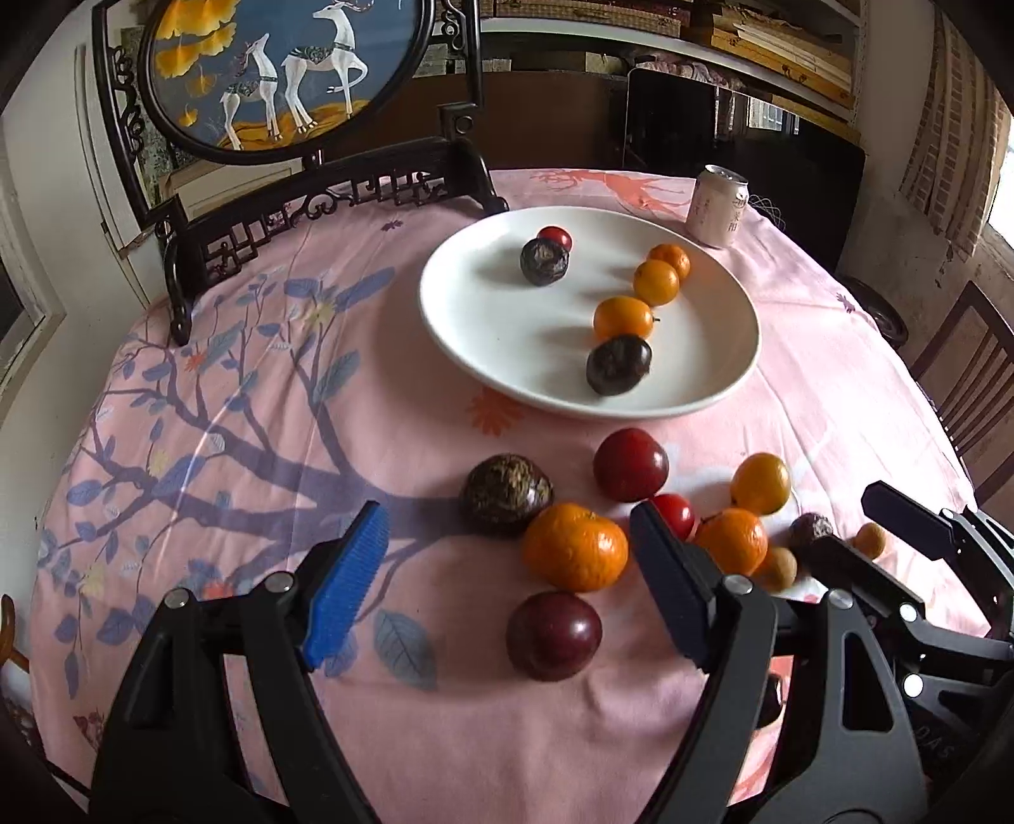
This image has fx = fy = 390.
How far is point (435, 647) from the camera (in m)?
0.150
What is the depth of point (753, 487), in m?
0.174
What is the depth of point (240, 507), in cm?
18.8
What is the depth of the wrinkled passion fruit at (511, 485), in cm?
18.6
